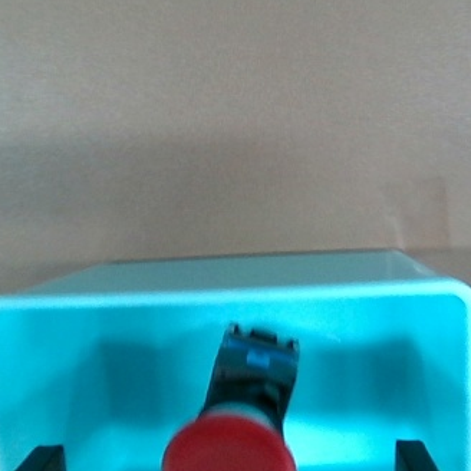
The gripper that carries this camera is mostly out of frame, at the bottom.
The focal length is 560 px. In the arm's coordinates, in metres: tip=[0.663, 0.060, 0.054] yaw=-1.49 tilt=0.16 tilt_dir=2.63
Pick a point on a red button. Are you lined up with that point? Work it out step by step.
Red button: at (227, 463)
Spot straight below the gripper: (233, 456)
Gap right in the picture ≈ -0.001 m
Gap up in the picture ≈ 0.004 m
Picture right, in the arm's axes = (cos(yaw), sin(yaw)) = (cos(-1.49), sin(-1.49)) = (0.081, -0.997)
Picture up, in the arm's axes = (-sin(yaw), cos(yaw)) = (0.997, 0.081)
Move = gap right · picture right + gap up · picture up = -0.001 · (0.081, -0.997) + 0.004 · (0.997, 0.081) = (0.004, 0.001) m
Target = tip + move = (0.663, 0.060) + (0.004, 0.001) = (0.667, 0.061) m
Length of the move = √(0.004² + 0.001²) = 0.004 m
Lined up (within 0.02 m)? 0.004 < 0.02, so yes
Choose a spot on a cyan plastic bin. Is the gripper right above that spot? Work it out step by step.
Cyan plastic bin: at (94, 362)
Spot straight below the gripper: (233, 456)
Gap right in the picture ≈ -0.067 m
Gap up in the picture ≈ 0.001 m
Picture right, in the arm's axes = (cos(yaw), sin(yaw)) = (cos(-1.49), sin(-1.49)) = (0.081, -0.997)
Picture up, in the arm's axes = (-sin(yaw), cos(yaw)) = (0.997, 0.081)
Move = gap right · picture right + gap up · picture up = -0.067 · (0.081, -0.997) + 0.001 · (0.997, 0.081) = (-0.004, 0.067) m
Target = tip + move = (0.663, 0.060) + (-0.004, 0.067) = (0.659, 0.127) m
Length of the move = √((-0.004)² + 0.067²) = 0.067 m
Lined up (within 0.02 m)? 0.067 ≥ 0.02, so no
